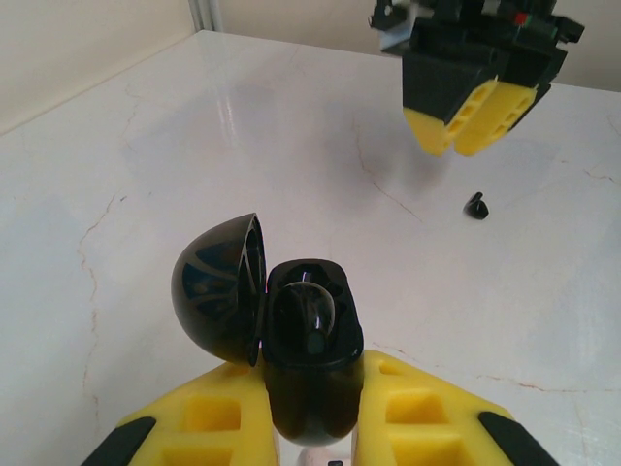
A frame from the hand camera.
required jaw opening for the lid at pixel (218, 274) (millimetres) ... 21
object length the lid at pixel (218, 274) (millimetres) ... 30
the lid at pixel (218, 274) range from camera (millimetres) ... 78
